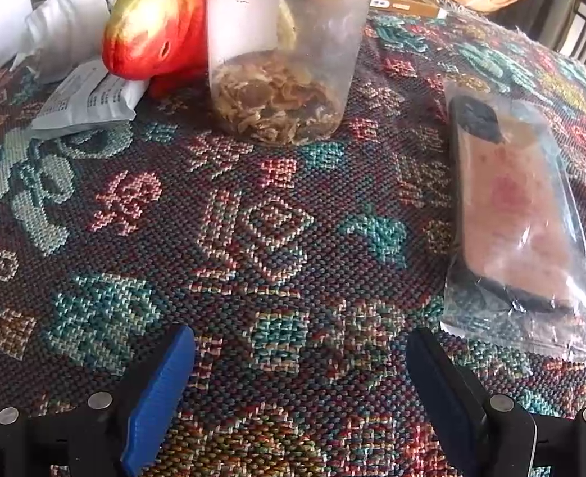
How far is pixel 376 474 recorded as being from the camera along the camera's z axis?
0.099 meters

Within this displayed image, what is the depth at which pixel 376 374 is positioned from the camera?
122mm

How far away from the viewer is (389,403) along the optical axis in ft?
0.379

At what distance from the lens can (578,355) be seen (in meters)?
0.126

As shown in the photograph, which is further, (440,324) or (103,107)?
(103,107)

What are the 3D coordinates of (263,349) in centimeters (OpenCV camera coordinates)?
(-1.1, 4.1, 12.5)

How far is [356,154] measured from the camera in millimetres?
195

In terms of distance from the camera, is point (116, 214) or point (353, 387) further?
point (116, 214)

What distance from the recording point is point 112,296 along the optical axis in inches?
5.19

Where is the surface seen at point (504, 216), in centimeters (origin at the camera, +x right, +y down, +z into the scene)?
(11.0, -1.2, 15.8)

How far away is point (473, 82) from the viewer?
0.907 feet

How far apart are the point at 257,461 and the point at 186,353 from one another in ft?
0.146

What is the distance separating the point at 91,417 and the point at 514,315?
0.171 m

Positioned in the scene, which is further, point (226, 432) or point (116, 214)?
point (116, 214)

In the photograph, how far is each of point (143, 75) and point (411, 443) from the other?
18.0 centimetres

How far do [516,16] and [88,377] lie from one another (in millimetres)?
2875

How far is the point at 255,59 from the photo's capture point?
0.513ft

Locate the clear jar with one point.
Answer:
[285,31]
